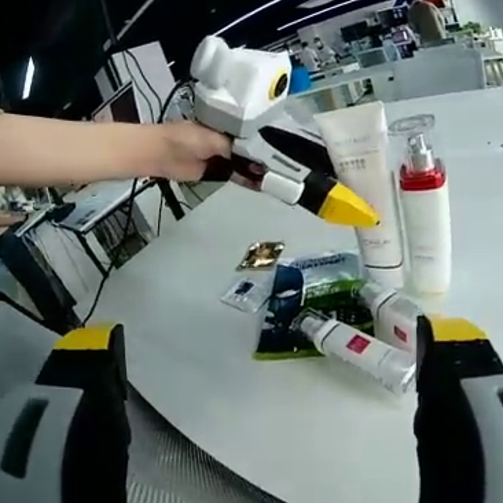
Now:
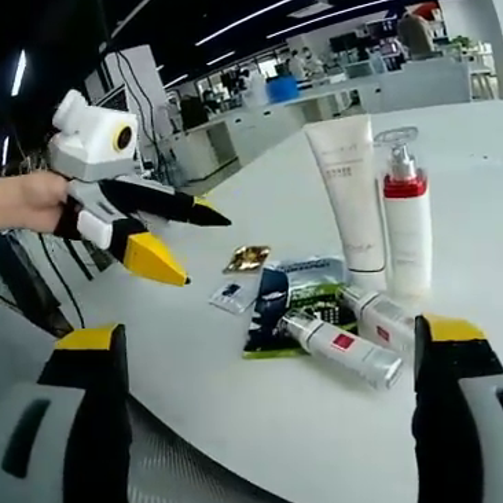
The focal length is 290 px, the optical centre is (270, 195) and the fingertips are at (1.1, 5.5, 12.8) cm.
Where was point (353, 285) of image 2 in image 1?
[370, 282]
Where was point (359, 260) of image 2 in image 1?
[375, 255]
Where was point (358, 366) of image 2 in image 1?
[373, 369]
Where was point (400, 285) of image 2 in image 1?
[418, 282]
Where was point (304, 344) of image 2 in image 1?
[318, 345]
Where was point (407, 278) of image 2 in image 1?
[425, 274]
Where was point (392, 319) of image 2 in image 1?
[410, 318]
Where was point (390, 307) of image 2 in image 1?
[409, 305]
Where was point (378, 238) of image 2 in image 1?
[395, 232]
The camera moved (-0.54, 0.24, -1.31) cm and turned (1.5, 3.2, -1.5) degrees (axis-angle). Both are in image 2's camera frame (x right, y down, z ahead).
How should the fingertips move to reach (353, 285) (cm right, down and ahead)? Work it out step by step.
Same point in image 1: (370, 282)
Lens distortion: too large to triangulate
Estimated depth ≈ 30.0 cm
Right of the camera ≈ 9.3 cm
Down from the camera ≈ 10.0 cm
Offset = (right, down, depth) - fingertips = (9.3, 10.0, 30.0) - (1.1, 5.5, 12.8) = (8.2, 4.5, 17.2) cm
Between the fingers? no
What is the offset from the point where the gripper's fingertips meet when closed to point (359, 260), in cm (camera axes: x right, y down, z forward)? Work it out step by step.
Same point in image 1: (375, 255)
Lens distortion: small
With the camera's turn undone = (375, 255) rotated by (-1.5, -3.2, 1.5) degrees = (356, 264)
Shift in y = 264 - 260 = 4 px, too small to triangulate
Estimated depth ≈ 27.5 cm
Right of the camera ≈ 8.9 cm
Down from the camera ≈ 6.5 cm
Offset = (right, down, depth) - fingertips = (8.9, 6.5, 27.5) - (1.1, 5.5, 12.8) = (7.8, 1.0, 14.7) cm
Between the fingers? no
